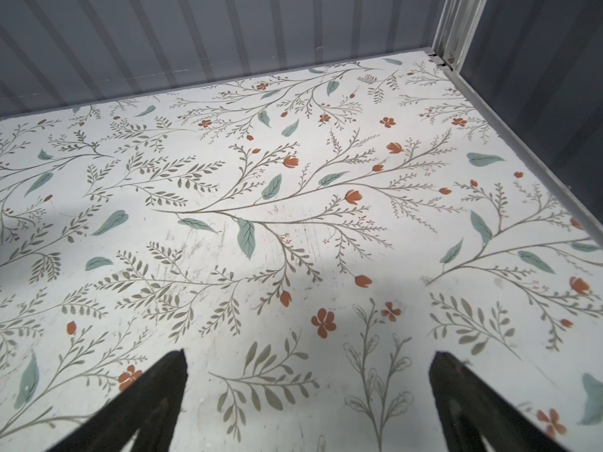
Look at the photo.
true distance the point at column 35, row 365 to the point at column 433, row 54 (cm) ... 56
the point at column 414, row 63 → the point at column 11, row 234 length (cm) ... 50
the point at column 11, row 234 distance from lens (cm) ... 24
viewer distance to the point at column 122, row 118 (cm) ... 33
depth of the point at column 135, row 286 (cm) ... 21
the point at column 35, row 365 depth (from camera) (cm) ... 18
